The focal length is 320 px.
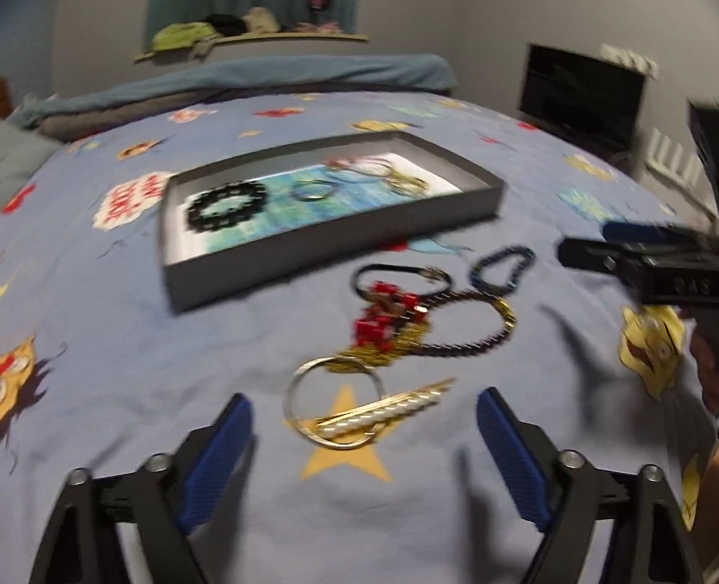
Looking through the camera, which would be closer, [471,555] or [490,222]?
[471,555]

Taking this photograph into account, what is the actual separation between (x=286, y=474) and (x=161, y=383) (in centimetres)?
8.2

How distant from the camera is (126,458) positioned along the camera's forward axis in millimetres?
102

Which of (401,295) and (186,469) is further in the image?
(401,295)

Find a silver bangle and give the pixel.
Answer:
(294, 398)

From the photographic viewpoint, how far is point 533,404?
13.7cm

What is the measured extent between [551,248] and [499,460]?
0.744 feet

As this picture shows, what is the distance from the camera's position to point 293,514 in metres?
0.099

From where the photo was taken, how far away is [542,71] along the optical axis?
119.2 centimetres

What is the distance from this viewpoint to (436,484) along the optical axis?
0.111 meters

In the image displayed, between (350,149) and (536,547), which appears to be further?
(350,149)

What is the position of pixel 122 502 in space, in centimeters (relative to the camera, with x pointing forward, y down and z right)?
(4.9, 4.9, -5.8)

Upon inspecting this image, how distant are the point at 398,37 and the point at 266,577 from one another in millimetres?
2731

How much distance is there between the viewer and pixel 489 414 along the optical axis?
97 millimetres

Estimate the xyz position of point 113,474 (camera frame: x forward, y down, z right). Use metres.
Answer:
(0.094, 0.079, -0.111)

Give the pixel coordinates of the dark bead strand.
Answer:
[470,341]

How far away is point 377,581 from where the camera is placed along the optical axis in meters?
0.079

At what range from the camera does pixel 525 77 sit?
51.46 inches

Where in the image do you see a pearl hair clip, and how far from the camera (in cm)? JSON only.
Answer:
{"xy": [391, 409], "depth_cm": 13.6}

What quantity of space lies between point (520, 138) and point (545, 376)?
26.82 inches
